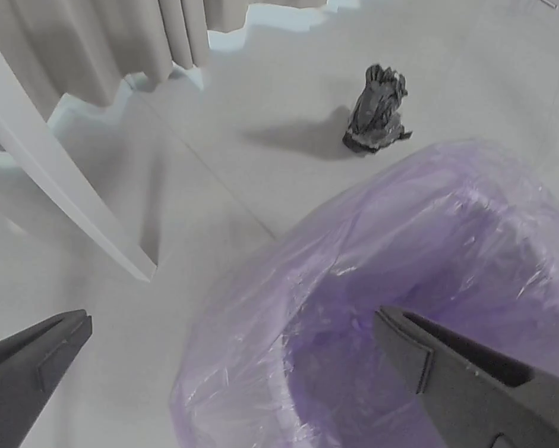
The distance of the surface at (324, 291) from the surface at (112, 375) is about 12.6 inches.
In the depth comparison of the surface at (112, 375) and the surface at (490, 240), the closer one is the surface at (490, 240).
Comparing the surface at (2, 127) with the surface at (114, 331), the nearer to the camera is the surface at (2, 127).
